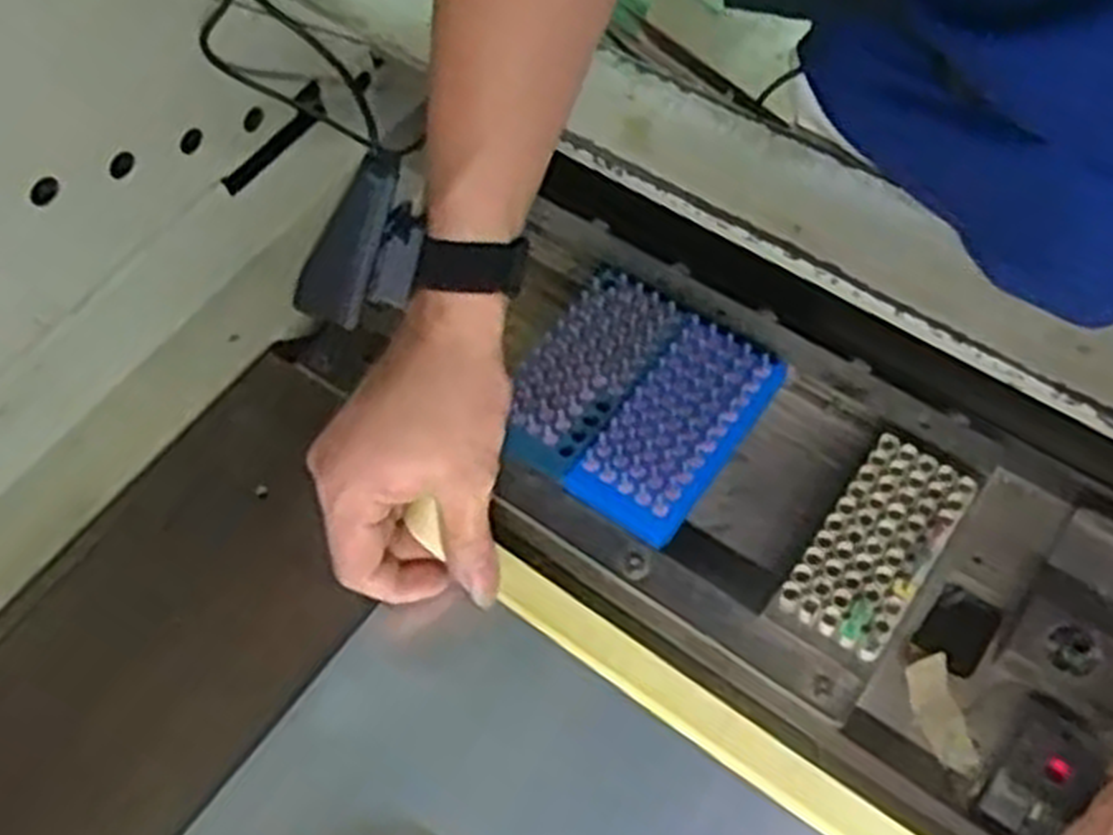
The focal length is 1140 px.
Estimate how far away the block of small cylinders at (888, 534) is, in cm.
52.8
